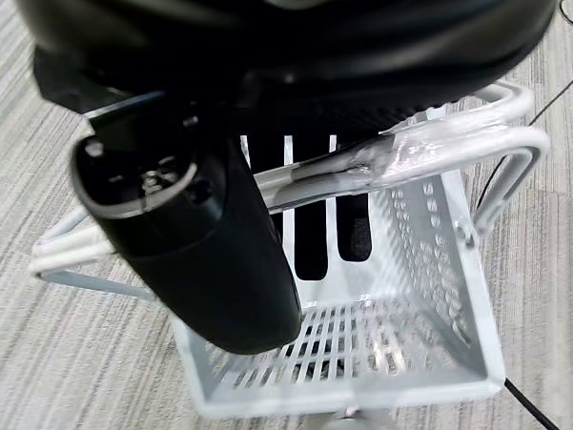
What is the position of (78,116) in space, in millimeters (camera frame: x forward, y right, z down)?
(885, -627, -295)

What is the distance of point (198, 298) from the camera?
70mm

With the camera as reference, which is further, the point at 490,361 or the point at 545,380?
the point at 545,380

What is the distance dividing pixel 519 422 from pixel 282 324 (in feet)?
2.168

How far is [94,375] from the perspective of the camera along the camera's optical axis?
584mm

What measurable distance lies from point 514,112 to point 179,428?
67.6 centimetres

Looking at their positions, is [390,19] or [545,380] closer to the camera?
[390,19]

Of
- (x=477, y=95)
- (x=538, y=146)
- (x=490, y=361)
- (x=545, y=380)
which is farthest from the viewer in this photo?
(x=545, y=380)

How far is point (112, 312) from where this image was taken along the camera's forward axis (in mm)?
632

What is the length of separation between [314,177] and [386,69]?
0.163 ft

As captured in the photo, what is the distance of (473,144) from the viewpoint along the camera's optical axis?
0.320 feet

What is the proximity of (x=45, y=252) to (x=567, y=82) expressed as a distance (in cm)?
117.6

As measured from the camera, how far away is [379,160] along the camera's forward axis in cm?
10.0

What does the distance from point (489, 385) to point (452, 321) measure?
0.061 metres

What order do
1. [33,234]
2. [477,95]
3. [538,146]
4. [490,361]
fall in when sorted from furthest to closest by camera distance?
1. [33,234]
2. [490,361]
3. [477,95]
4. [538,146]

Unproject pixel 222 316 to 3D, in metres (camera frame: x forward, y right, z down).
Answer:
(0.077, -0.017, 0.027)

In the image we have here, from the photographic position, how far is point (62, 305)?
2.128 feet

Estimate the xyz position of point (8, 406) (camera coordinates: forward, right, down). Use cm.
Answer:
(57.3, -57.4, 39.5)

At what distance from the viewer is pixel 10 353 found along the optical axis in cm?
61.5

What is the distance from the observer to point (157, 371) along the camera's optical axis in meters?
0.576

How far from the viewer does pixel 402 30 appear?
46 millimetres

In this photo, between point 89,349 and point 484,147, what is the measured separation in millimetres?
767

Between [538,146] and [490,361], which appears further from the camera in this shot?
[490,361]
